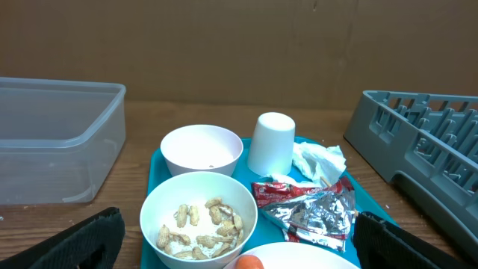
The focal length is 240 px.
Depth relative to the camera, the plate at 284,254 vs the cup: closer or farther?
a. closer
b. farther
a. closer
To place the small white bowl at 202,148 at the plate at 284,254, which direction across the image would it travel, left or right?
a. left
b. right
b. right
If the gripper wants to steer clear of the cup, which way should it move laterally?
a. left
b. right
a. left
